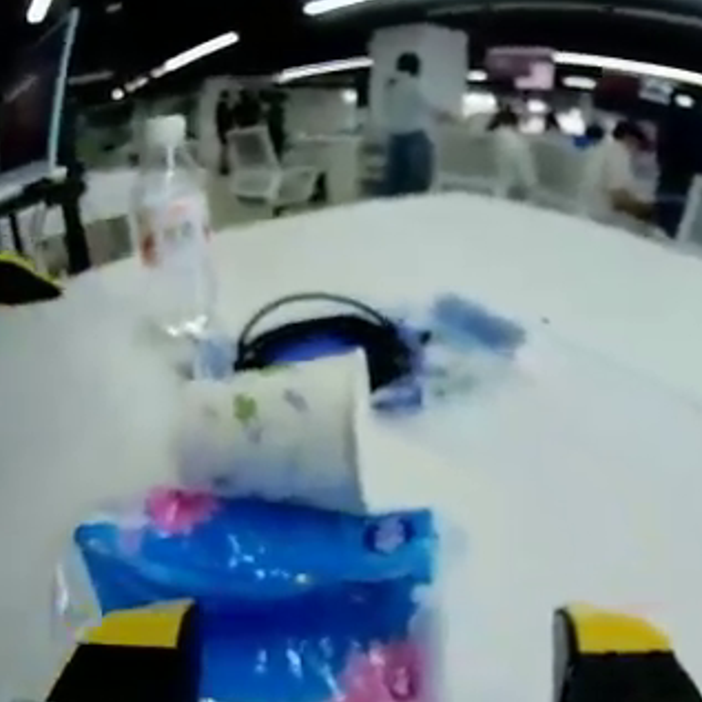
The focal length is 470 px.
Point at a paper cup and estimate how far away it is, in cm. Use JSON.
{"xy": [273, 435], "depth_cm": 17.8}
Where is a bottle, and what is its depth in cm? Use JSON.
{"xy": [169, 198], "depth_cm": 29.6}
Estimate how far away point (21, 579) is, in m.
0.16
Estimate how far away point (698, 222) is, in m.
1.47
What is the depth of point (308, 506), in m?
0.20
